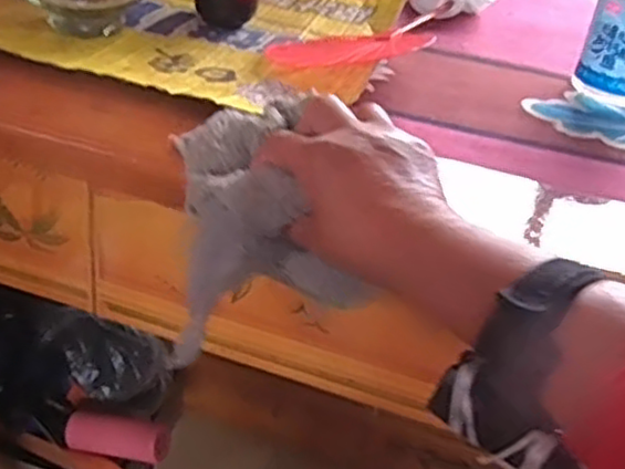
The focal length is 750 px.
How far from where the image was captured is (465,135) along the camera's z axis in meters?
0.604

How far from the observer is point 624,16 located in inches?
25.76

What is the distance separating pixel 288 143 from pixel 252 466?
2.585 ft

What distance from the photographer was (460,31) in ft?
2.628

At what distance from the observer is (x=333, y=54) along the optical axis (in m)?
0.692

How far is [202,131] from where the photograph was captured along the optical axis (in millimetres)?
482

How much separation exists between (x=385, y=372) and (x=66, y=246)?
271 mm

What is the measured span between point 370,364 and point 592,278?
9.76 inches

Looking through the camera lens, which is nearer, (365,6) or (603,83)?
(603,83)

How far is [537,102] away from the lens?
66.9 cm

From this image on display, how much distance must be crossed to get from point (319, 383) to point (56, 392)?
506 millimetres

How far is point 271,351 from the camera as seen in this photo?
596 millimetres

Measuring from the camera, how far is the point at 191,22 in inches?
27.98

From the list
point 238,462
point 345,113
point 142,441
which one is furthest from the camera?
point 238,462

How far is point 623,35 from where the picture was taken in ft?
2.173

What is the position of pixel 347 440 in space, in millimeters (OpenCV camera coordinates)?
(48, 298, 1108)

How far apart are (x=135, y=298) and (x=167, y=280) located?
4.4cm

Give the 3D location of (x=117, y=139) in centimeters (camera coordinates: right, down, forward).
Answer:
(-13.5, -6.5, 50.7)

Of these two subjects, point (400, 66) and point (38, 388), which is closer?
point (400, 66)

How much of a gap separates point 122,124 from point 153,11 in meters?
0.256

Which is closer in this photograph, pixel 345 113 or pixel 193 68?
pixel 345 113

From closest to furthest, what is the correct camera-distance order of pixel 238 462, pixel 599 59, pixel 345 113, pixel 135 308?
1. pixel 345 113
2. pixel 135 308
3. pixel 599 59
4. pixel 238 462

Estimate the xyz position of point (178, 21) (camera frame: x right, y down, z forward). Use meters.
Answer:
(-0.130, -0.206, 0.714)
